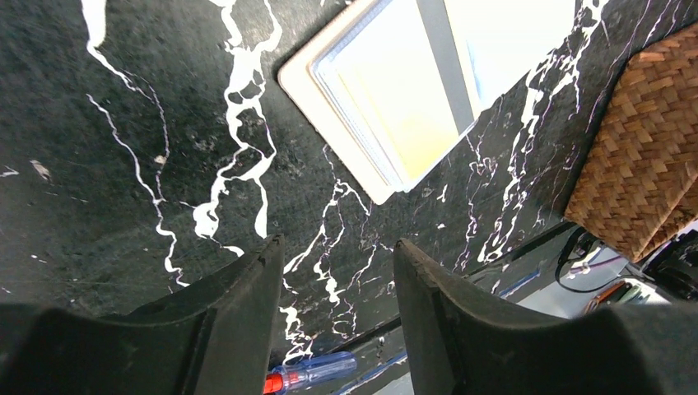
1. I want to know the distance between the gripper fingertips and the woven basket at <633, 202>.
30.6 centimeters.
